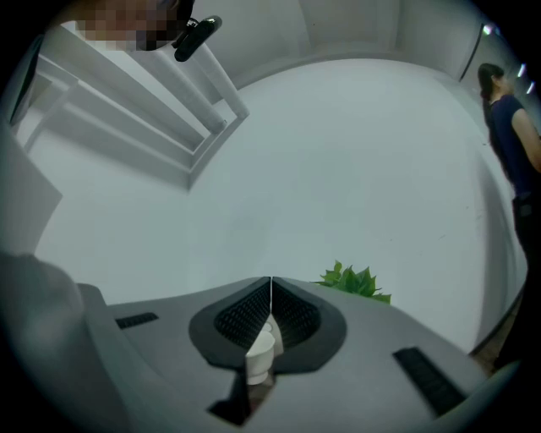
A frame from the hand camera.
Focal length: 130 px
What's the distance from my viewpoint to the plant at <355, 282>?
(A) 17.9 cm (B) 31.3 cm
Answer: (B) 31.3 cm
What's the distance from my viewpoint to the spot at <353, 205>?
(A) 81.6 cm (B) 42.9 cm
Answer: (B) 42.9 cm
What's the distance from my viewpoint to the spot at <186, 276>?
(A) 59.3 cm (B) 28.5 cm
Answer: (A) 59.3 cm
What's the distance from my viewpoint to the spot at <293, 271>?
(A) 45.5 cm (B) 81.4 cm
Answer: (A) 45.5 cm
